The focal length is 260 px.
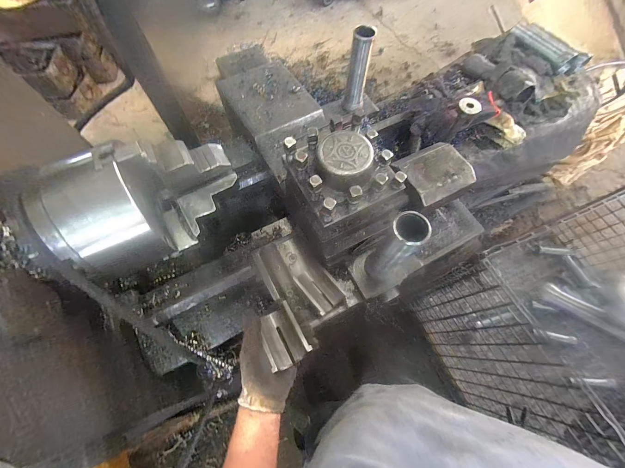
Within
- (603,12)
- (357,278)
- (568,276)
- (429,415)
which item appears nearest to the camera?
(429,415)

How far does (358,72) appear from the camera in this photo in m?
0.627

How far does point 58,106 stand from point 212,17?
4.247ft

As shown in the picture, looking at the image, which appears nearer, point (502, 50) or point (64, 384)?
point (64, 384)

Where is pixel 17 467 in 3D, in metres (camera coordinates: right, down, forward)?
(-0.305, 0.241, 0.273)

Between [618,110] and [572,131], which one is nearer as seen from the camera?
[572,131]

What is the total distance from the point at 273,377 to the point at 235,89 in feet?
2.138

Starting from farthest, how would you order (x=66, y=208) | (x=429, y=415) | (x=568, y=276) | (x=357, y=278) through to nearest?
1. (x=568, y=276)
2. (x=357, y=278)
3. (x=66, y=208)
4. (x=429, y=415)

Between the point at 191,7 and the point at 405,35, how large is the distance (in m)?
1.700

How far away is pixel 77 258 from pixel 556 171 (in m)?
1.596

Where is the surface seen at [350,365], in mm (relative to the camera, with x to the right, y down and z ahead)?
(185, 646, 1297)

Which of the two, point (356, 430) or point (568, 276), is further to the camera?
point (568, 276)

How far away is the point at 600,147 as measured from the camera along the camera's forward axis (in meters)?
1.048

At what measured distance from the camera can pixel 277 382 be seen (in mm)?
382

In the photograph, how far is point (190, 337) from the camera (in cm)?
58.0

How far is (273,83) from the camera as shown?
2.203ft

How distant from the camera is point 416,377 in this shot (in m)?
1.202

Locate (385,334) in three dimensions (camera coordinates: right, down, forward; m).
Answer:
(0.359, 0.498, 1.303)

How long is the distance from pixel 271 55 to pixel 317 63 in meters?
0.354

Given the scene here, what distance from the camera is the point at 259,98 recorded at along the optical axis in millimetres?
651

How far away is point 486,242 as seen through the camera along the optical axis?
1.502 meters

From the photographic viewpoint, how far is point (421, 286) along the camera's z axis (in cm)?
131.2

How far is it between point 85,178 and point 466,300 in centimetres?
150.5
